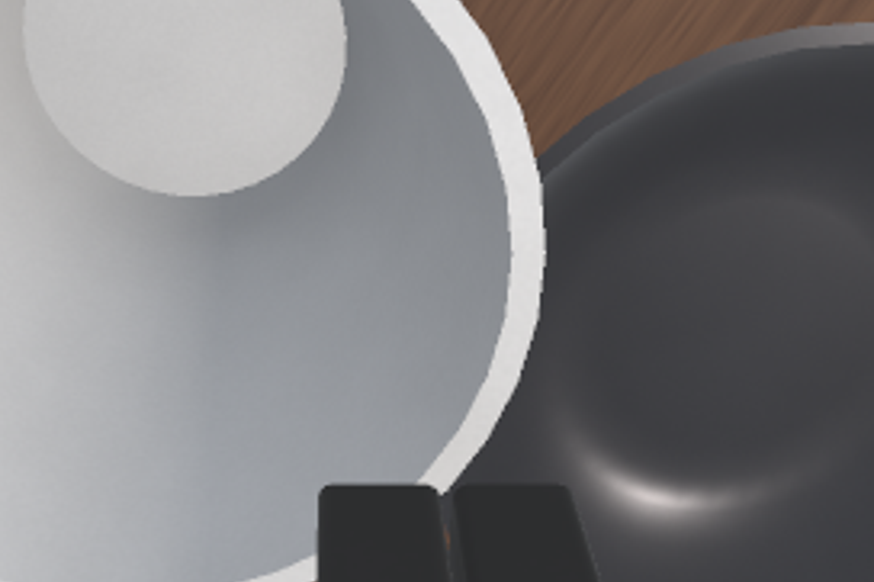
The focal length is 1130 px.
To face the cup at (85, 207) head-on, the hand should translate 47 millimeters to the left and 2 millimeters up.
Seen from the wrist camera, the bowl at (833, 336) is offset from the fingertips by 79 millimeters to the right.
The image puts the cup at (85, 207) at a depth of 171 millimeters.
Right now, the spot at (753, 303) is 118 millimeters from the gripper tips.
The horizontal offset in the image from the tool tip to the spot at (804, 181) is 69 millimeters to the right.
